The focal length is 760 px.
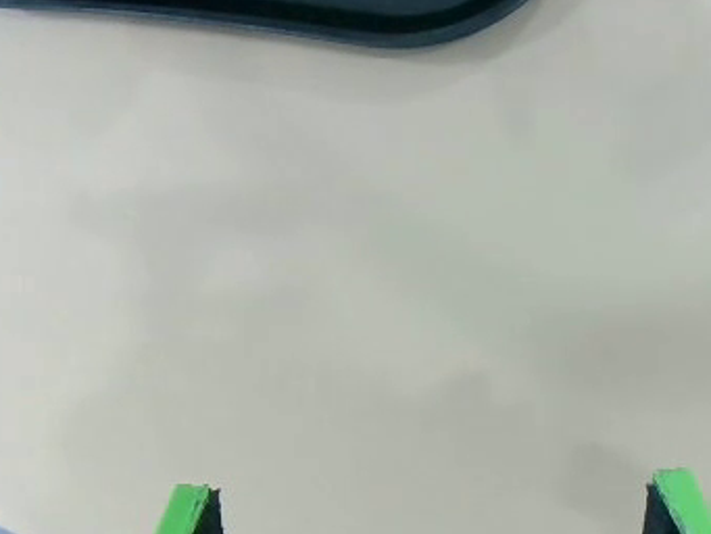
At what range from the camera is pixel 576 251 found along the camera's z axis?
229mm

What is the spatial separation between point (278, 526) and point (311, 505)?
0.015 meters

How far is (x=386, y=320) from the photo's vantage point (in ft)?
0.798

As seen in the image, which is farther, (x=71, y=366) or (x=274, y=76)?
(x=71, y=366)

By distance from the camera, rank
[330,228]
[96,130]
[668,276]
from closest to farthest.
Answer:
[668,276] < [330,228] < [96,130]

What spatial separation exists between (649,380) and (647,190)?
0.060m

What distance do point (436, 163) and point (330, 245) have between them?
0.143ft

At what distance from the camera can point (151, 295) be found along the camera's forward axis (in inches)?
10.38

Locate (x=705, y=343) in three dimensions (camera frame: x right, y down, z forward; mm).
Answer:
(110, 24, 219)

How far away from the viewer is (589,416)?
0.228m

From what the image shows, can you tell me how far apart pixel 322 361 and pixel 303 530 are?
61 mm

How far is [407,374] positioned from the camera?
242 mm

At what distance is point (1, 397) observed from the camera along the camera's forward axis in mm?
282

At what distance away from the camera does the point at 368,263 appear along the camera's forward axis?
0.802 ft

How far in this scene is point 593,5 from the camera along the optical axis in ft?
0.742

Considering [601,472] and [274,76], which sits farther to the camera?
[274,76]

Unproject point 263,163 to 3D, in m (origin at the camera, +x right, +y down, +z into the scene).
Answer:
(-0.031, -0.035, 0.253)

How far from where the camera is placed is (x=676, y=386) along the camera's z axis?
0.726ft

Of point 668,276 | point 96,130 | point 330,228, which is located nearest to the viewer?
point 668,276

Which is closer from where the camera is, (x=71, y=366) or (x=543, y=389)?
(x=543, y=389)

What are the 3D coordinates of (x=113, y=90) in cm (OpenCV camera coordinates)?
(-9.1, -6.5, 26.7)

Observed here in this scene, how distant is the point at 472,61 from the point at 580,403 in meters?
0.115

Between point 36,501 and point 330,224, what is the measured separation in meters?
0.167
